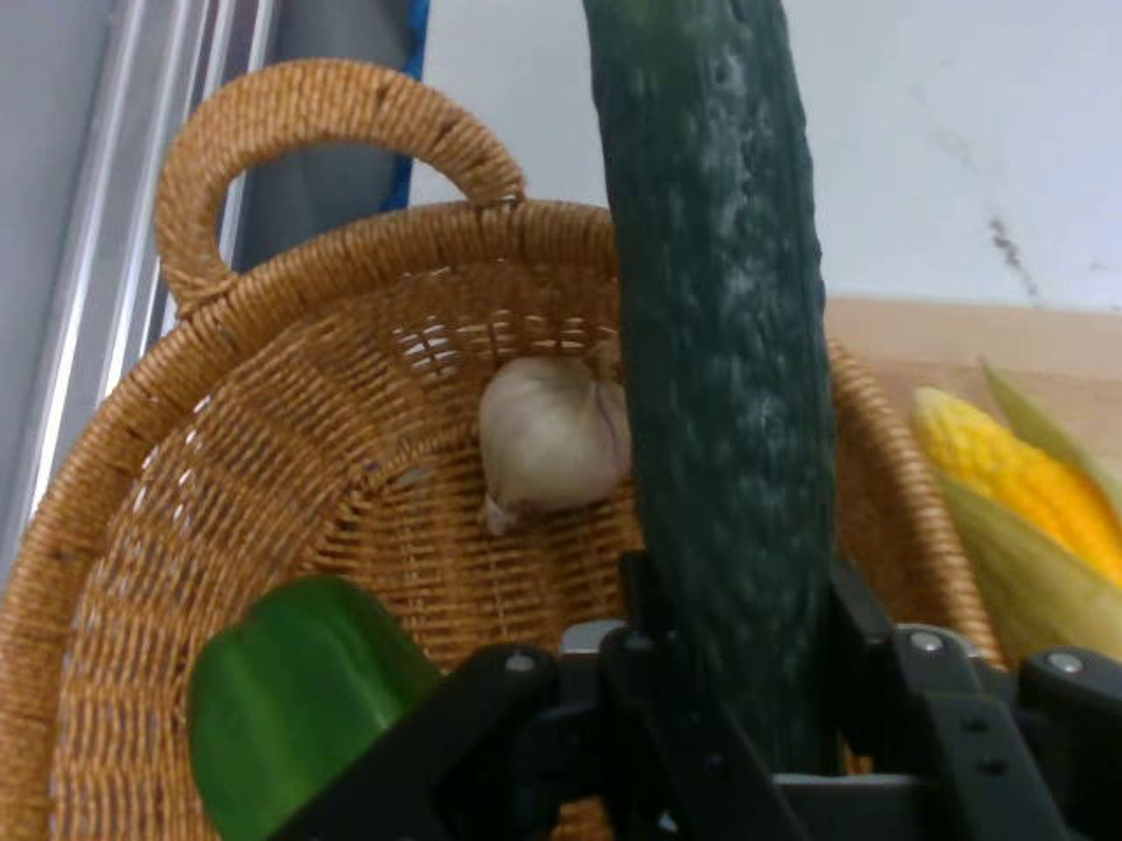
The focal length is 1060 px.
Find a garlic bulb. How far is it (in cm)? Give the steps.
Location: (553, 440)
Edge pixels: (533, 356), (569, 509)
Apparent span = √((569 − 533)² + (509 − 356)²) = 157 px
Real span ≈ 5.2 cm
Depth = focal length × real span / apparent span = 1060 × 5.2 / 157 = 35.1 cm
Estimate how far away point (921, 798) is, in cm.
10.8
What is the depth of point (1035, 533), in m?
0.270
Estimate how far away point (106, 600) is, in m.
0.340
